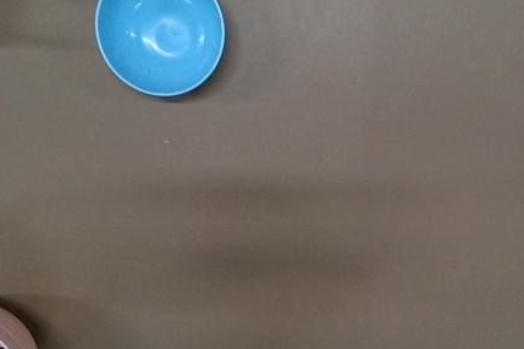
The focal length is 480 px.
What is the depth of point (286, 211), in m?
0.600
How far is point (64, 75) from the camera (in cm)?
54.9
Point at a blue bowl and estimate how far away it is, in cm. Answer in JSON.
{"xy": [159, 17], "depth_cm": 52.5}
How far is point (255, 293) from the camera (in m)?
0.627
